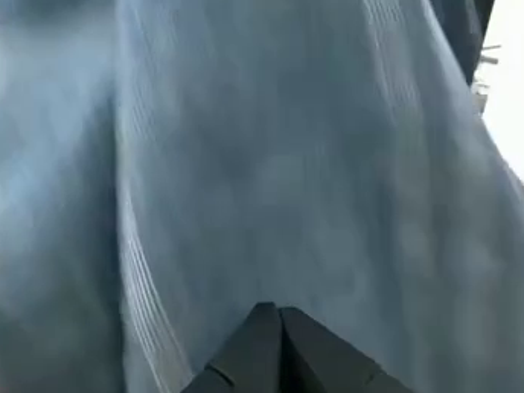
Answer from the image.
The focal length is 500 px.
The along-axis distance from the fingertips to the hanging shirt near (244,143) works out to 1.4 centimeters.
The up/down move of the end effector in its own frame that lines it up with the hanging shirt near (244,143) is 3.8 centimeters up.
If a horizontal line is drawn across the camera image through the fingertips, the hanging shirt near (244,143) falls above it.
